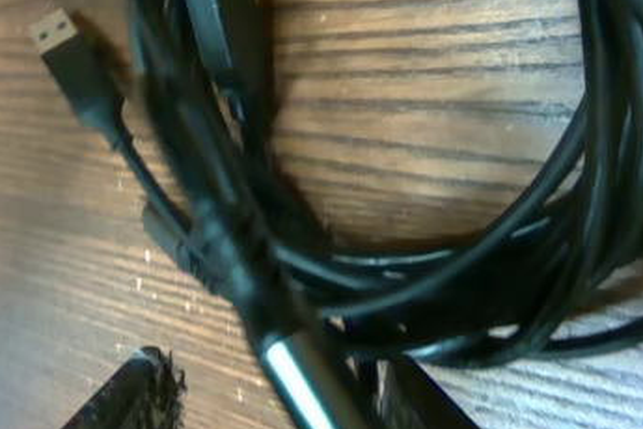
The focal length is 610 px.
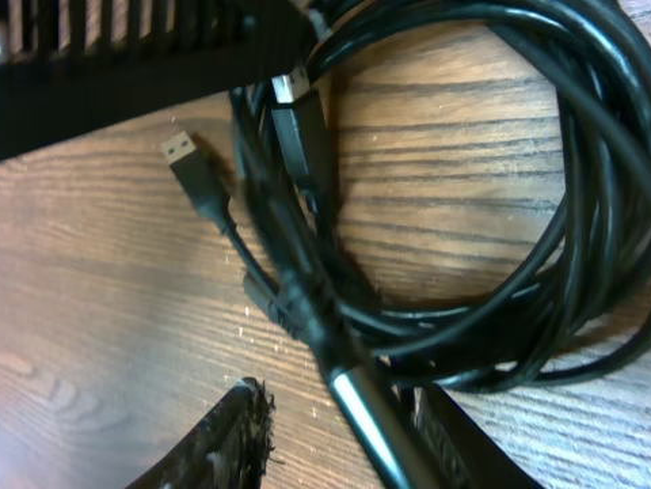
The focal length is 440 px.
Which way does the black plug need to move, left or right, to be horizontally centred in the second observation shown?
Right
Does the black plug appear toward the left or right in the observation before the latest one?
Left
